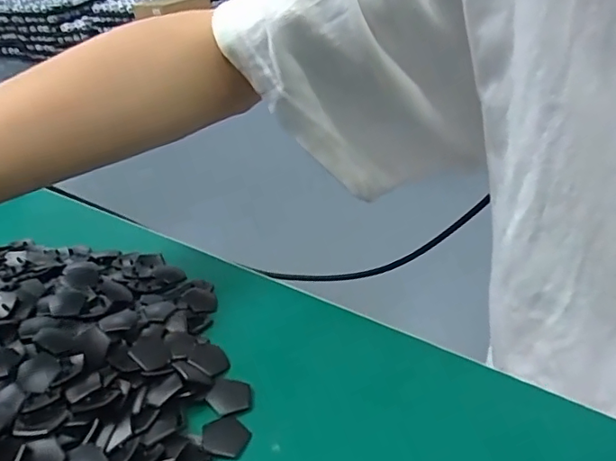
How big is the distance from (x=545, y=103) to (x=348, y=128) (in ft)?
0.38

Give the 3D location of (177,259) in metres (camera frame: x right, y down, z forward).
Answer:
(-0.082, 0.018, 0.335)

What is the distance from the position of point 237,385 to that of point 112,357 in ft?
0.20

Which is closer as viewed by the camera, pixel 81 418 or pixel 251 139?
pixel 81 418

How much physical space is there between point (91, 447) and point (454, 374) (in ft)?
0.51

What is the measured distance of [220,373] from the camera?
0.25 metres

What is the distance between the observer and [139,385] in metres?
0.23

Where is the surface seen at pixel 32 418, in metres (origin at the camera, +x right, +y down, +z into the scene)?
(-0.108, 0.074, 0.210)

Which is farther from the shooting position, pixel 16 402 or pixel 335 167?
pixel 335 167

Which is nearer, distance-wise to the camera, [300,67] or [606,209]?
[606,209]

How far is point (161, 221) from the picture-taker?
0.46m

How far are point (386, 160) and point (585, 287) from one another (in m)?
0.13

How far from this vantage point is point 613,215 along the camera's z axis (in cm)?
22.2

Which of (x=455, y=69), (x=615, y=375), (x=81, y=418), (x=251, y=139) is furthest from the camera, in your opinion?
(x=251, y=139)

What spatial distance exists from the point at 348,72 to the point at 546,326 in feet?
0.52

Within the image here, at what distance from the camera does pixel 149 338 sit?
0.26 metres

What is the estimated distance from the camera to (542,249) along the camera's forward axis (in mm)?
234

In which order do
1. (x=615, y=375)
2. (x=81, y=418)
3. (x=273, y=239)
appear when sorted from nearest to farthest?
(x=81, y=418) → (x=615, y=375) → (x=273, y=239)

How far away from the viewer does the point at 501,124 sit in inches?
9.98

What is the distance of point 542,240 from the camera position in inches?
9.15

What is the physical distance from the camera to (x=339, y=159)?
323mm

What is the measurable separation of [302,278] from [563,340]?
303 mm

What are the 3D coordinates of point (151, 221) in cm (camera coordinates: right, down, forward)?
(-13.4, -0.7, 46.0)
